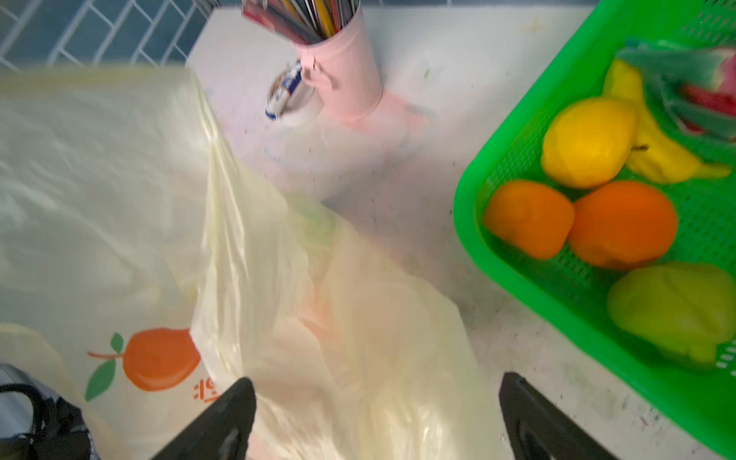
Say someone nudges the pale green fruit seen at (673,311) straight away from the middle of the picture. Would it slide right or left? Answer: Right
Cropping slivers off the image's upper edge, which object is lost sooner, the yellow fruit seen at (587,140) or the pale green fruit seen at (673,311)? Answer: The yellow fruit
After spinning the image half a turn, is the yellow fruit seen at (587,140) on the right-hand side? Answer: No
